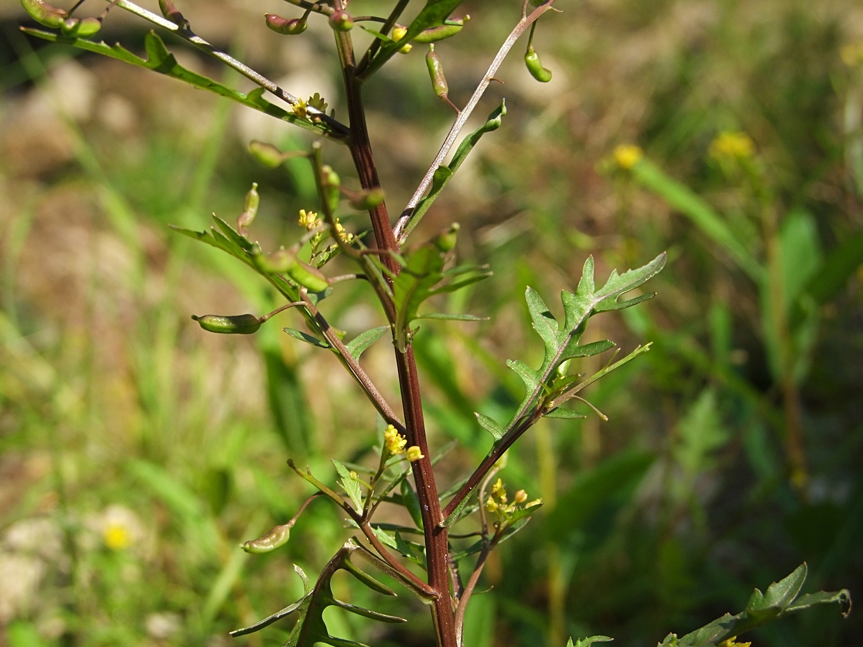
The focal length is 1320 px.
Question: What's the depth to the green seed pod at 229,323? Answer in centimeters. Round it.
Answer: roughly 19 cm

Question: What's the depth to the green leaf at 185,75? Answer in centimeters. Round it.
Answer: roughly 18 cm

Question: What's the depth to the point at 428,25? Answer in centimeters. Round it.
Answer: roughly 18 cm

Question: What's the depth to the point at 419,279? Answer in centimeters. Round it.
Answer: roughly 17 cm

